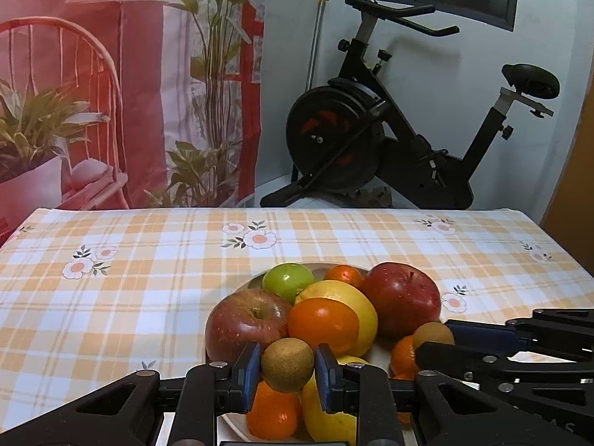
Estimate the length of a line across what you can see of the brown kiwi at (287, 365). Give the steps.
Actual size: about 2.4 cm
Edge pixels: (287, 338), (287, 393)
Size in pixels = 393 - 338 = 55 px
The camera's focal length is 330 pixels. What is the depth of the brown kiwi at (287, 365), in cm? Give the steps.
Depth = focal length * actual size / size in pixels = 330 * 2.4 / 55 = 14.4 cm
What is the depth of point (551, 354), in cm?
14.5
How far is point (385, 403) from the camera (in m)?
0.079
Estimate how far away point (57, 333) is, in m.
0.244
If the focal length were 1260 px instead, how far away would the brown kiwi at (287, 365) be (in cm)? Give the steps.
Depth = focal length * actual size / size in pixels = 1260 * 2.4 / 55 = 55.0 cm
